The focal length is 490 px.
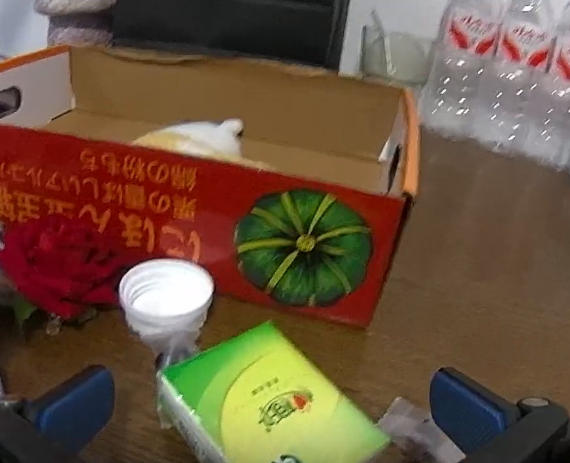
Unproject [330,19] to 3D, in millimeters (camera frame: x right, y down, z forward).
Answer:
(46, -210, 450)

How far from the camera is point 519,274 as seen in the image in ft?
0.959

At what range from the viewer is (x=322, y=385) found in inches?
6.35

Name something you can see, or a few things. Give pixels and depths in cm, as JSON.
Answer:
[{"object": "green tissue pack", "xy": [272, 412], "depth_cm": 14.9}, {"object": "tabletop", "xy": [565, 307], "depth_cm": 26.5}]

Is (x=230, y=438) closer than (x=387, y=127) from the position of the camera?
Yes

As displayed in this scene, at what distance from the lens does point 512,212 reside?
0.383 meters

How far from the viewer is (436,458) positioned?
158mm

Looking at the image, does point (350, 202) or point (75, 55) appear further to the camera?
point (75, 55)

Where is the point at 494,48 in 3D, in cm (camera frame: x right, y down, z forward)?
(23.1, -20.4, 47.5)

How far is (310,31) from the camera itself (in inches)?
18.20

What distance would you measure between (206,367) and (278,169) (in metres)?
0.243

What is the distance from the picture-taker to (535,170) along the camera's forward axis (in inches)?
19.71

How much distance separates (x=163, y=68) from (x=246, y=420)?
1.179 ft

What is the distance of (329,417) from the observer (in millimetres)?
151

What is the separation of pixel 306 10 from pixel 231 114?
0.458ft

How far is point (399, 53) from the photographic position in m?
0.543

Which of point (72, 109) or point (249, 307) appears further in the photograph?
point (72, 109)

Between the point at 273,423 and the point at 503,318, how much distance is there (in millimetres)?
163
